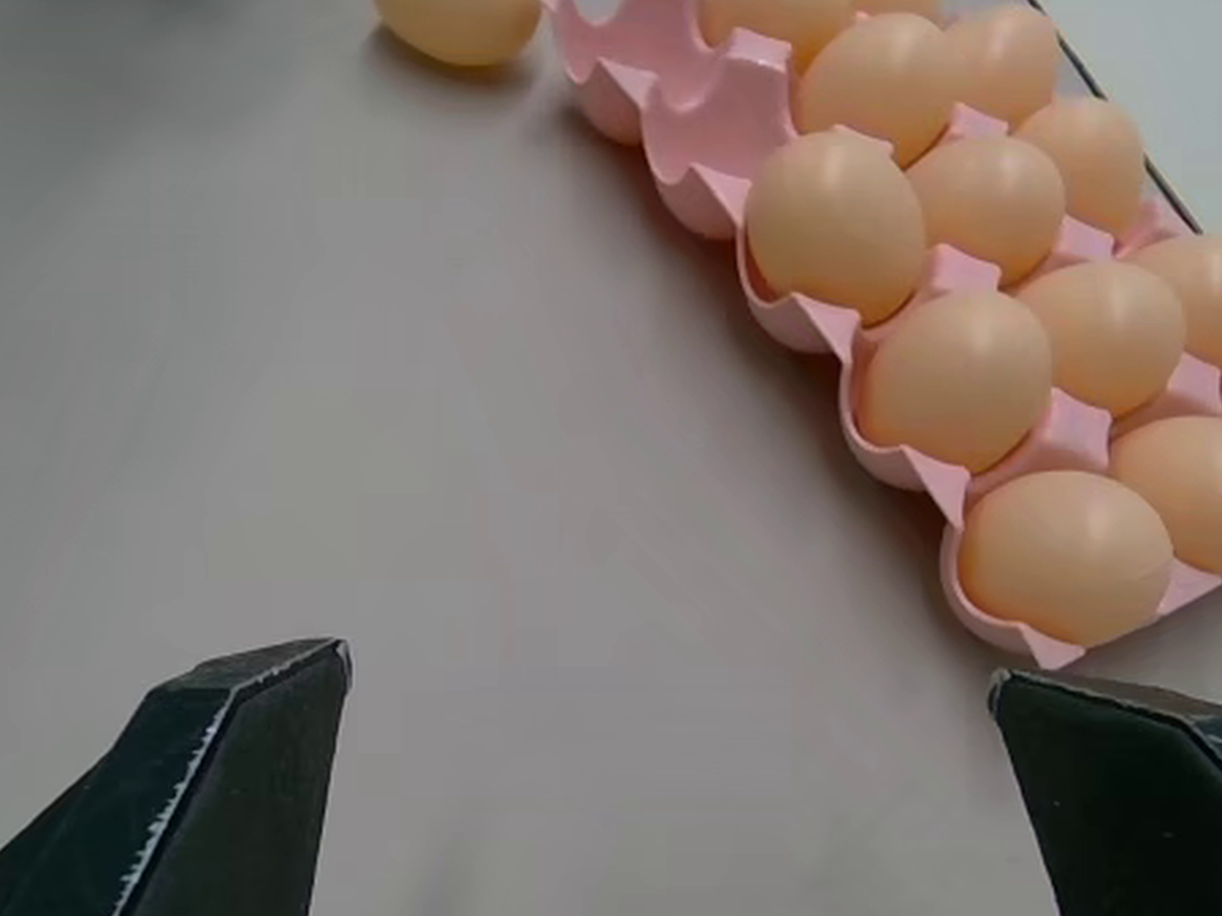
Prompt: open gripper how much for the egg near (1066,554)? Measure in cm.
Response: 4.3

